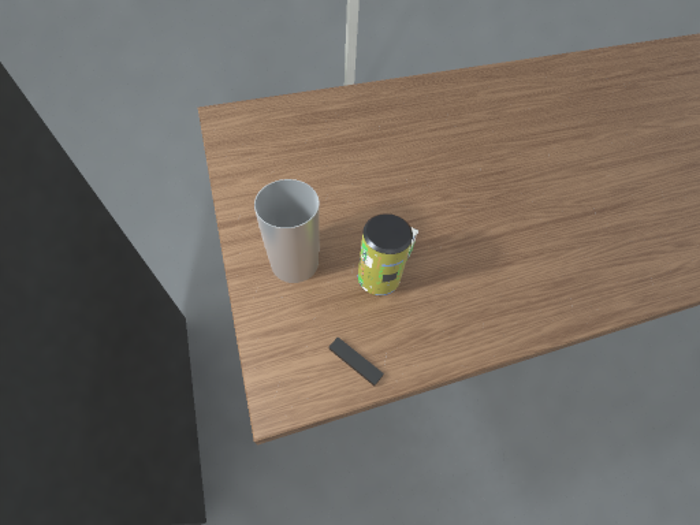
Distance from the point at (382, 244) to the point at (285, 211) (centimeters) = 16
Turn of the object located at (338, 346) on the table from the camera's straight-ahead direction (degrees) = 55
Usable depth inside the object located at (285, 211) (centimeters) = 14
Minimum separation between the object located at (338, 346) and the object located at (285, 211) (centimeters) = 11
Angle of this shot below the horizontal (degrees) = 57
